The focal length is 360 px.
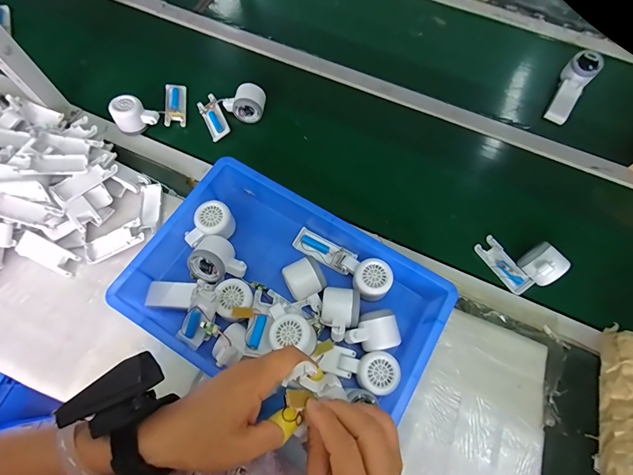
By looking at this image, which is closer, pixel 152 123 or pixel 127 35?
pixel 152 123

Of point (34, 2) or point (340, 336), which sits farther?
point (34, 2)

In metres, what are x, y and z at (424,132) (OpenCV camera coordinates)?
(0.253, -0.246, 0.829)

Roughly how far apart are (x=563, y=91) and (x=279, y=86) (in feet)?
1.96

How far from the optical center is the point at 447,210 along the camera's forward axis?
0.82 meters

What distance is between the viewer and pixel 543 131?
73.4 centimetres

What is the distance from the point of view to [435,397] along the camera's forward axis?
1.731ft

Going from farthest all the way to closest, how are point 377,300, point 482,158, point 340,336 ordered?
point 482,158, point 377,300, point 340,336

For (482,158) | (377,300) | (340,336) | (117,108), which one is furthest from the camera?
(482,158)

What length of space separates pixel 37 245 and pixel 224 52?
543 millimetres

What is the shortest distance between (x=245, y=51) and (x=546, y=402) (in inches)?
34.16

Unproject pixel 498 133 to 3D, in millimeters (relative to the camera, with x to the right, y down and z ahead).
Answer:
(376, -214, 731)

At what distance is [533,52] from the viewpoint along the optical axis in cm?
79.3

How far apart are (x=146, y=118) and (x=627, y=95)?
3.202 ft

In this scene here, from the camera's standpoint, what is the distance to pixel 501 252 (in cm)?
61.1

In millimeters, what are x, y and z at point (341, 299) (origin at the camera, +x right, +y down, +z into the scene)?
(37, 92, 525)

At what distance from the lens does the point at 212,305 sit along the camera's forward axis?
0.51 meters

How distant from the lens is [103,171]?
2.034 feet

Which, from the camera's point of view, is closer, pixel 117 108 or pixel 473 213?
pixel 117 108

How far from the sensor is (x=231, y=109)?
71.1 cm

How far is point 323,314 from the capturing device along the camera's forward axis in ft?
1.71

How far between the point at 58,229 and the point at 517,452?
780 millimetres

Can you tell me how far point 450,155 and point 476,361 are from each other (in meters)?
0.47
